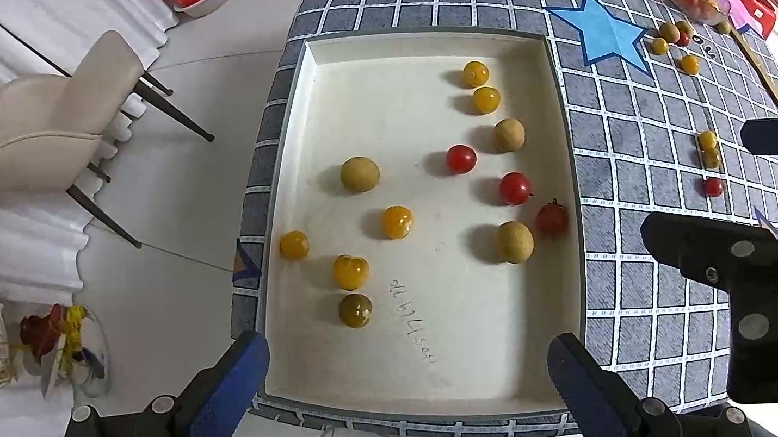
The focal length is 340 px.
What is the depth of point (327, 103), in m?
0.268
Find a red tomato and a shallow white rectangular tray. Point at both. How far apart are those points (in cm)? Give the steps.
Red tomato: at (516, 191), depth ≈ 21.8 cm
Shallow white rectangular tray: at (456, 337), depth ≈ 22.0 cm
Gap in the image plane ≈ 10.8 cm
Depth gap = 22.0 − 21.8 = 0.2 cm
Straight-line distance = √(gap in the image plane² + depth gap²) = √(10.8² + 0.2²) = 10.8 cm
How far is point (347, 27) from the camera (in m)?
0.290
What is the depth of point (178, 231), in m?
0.877
